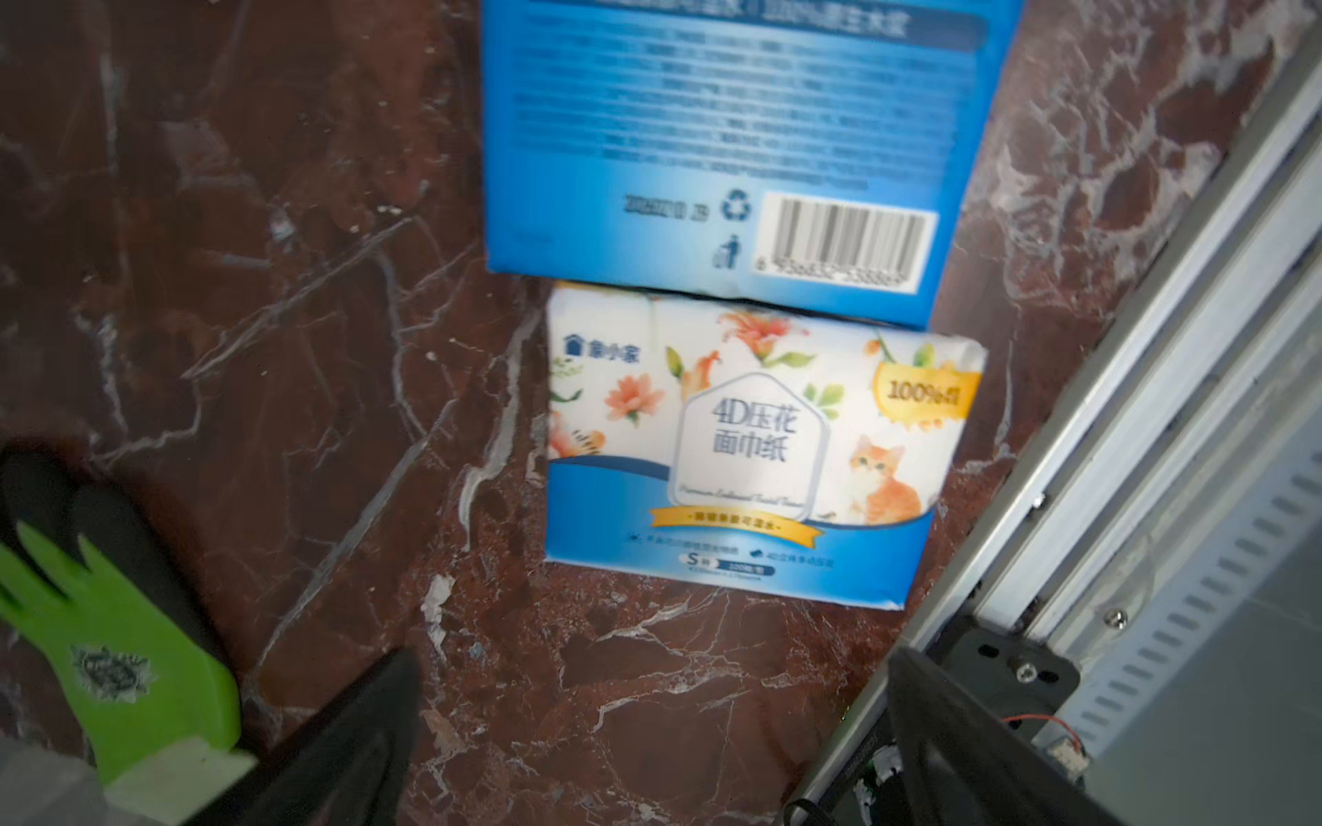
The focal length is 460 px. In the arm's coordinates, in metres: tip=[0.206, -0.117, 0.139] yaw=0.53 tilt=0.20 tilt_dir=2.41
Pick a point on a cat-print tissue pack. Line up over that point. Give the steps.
Cat-print tissue pack: at (754, 437)
Going straight down, the gripper lands at: (669, 526)
Gap right in the picture ≈ 0.025 m
Gap up in the picture ≈ 0.029 m
Picture right, in the arm's axes = (cos(yaw), sin(yaw)) = (cos(0.53), sin(0.53)) = (0.863, 0.506)
Picture up, in the arm's axes = (-sin(yaw), cos(yaw)) = (-0.506, 0.863)
Move = gap right × picture right + gap up × picture up = 0.025 × (0.863, 0.506) + 0.029 × (-0.506, 0.863) = (0.007, 0.038) m
New position = tip + move = (0.206, -0.117) + (0.007, 0.038) = (0.213, -0.079) m
Length of the move = √(0.007² + 0.038²) = 0.039 m
Lined up to begin with (within 0.02 m)? 0.039 ≥ 0.02, so no
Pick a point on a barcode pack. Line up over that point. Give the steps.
Barcode pack: at (727, 147)
Going straight down, the gripper lands at: (669, 526)
Gap right in the picture ≈ 0.015 m
Gap up in the picture ≈ 0.103 m
Picture right, in the arm's axes = (cos(yaw), sin(yaw)) = (cos(0.53), sin(0.53)) = (0.863, 0.506)
Picture up, in the arm's axes = (-sin(yaw), cos(yaw)) = (-0.506, 0.863)
Move = gap right × picture right + gap up × picture up = 0.015 × (0.863, 0.506) + 0.103 × (-0.506, 0.863) = (-0.039, 0.096) m
New position = tip + move = (0.206, -0.117) + (-0.039, 0.096) = (0.167, -0.021) m
Length of the move = √((-0.039)² + 0.096²) = 0.104 m
Lined up to begin with (within 0.02 m)? 0.104 ≥ 0.02, so no
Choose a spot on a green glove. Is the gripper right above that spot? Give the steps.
Green glove: at (149, 686)
Going straight down, the gripper lands at: (669, 526)
Gap right in the picture ≈ -0.295 m
Gap up in the picture ≈ -0.135 m
Picture right, in the arm's axes = (cos(yaw), sin(yaw)) = (cos(0.53), sin(0.53)) = (0.863, 0.506)
Picture up, in the arm's axes = (-sin(yaw), cos(yaw)) = (-0.506, 0.863)
Move = gap right × picture right + gap up × picture up = -0.295 × (0.863, 0.506) + (-0.135) × (-0.506, 0.863) = (-0.186, -0.266) m
New position = tip + move = (0.206, -0.117) + (-0.186, -0.266) = (0.020, -0.383) m
Length of the move = √((-0.186)² + (-0.266)²) = 0.325 m
Lined up (within 0.02 m)? 0.325 ≥ 0.02, so no
